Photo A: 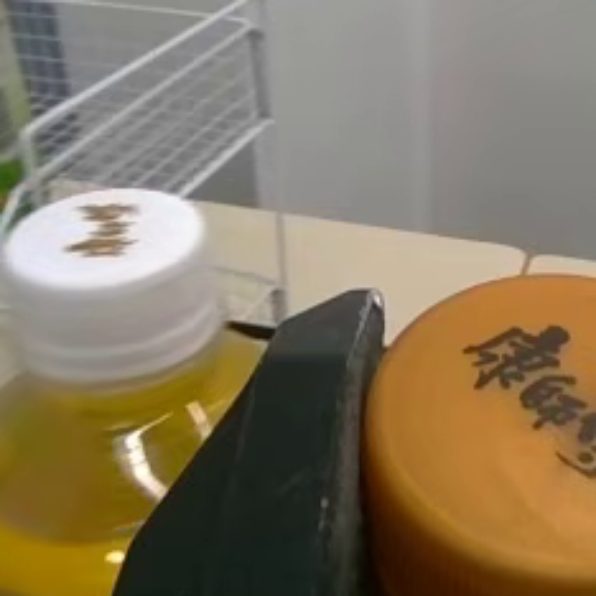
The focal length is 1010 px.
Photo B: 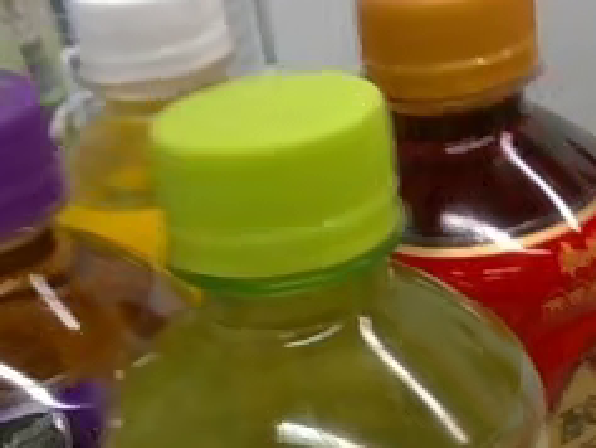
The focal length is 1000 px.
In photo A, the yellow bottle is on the left.
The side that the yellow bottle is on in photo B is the left.
